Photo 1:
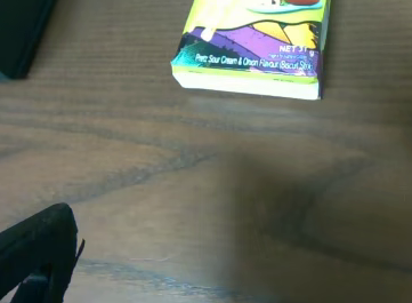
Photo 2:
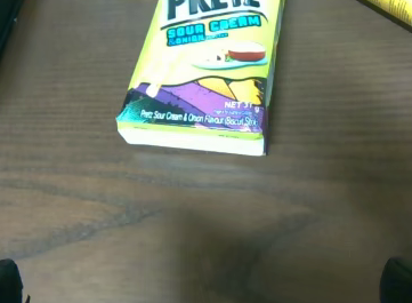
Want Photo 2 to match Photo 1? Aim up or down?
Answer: down
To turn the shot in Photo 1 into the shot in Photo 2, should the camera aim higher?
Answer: yes
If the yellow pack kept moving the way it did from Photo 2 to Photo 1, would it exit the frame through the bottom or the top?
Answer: the top
